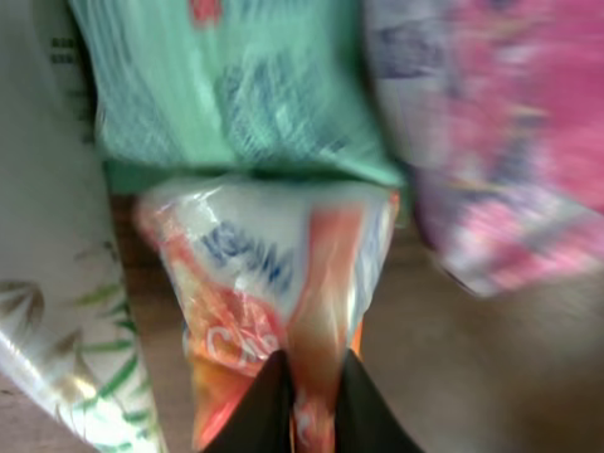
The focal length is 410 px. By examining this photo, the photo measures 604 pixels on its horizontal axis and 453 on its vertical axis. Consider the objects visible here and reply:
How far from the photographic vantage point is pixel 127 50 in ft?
0.25

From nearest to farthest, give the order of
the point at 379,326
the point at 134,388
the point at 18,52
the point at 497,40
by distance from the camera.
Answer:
the point at 497,40, the point at 18,52, the point at 134,388, the point at 379,326

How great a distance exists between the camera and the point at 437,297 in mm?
147

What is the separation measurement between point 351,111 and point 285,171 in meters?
0.02

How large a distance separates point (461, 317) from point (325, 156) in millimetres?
98

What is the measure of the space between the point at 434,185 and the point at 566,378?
139 millimetres

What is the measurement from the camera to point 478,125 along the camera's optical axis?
2.69 inches

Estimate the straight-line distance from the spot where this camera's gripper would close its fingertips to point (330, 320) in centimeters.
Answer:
1.8

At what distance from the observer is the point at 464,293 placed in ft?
0.48

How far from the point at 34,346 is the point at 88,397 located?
0.02 meters

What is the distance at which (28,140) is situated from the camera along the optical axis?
0.283ft

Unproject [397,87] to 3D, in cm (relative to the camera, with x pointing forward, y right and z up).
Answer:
(7.3, 1.7, 2.5)

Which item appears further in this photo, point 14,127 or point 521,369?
point 521,369

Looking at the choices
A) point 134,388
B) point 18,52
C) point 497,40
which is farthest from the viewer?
point 134,388

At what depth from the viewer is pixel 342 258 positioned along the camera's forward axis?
0.09 m

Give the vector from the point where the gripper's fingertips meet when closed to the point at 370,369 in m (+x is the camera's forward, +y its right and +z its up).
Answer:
(0.063, 0.024, -0.022)

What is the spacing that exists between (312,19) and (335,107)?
1.6cm

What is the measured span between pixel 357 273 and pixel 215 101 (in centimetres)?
4.6

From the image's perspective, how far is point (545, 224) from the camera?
0.253 feet

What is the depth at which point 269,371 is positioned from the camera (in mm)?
83

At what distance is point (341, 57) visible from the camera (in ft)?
0.25

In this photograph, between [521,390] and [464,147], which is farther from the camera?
[521,390]

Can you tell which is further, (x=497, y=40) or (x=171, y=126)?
(x=171, y=126)

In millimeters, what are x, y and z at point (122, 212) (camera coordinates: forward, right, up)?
(123, -53, 4)

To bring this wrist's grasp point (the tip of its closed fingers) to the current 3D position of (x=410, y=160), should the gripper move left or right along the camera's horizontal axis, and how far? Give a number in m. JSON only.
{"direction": "right", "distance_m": 0.019}

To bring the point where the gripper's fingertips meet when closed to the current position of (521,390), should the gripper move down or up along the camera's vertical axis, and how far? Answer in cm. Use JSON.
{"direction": "down", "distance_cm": 3.4}

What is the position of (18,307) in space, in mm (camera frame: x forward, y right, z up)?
(86, -59, -17)
